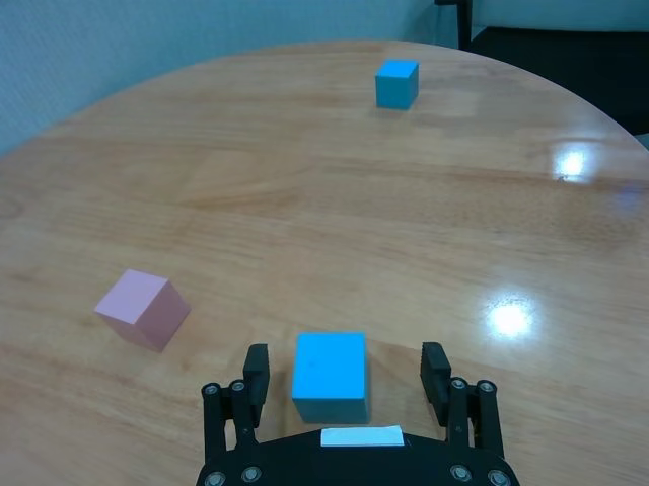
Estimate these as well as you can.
Which is more close to camera, the surface at <571, 415> or the surface at <621, 191>?
The surface at <571, 415>
Of the surface at <142, 78> and the light blue block at <330, 376>, which sits deeper in the scene?
The surface at <142, 78>
checking depth order, the pale pink block at <142, 309> or the surface at <349, 80> nearer the camera?
The pale pink block at <142, 309>
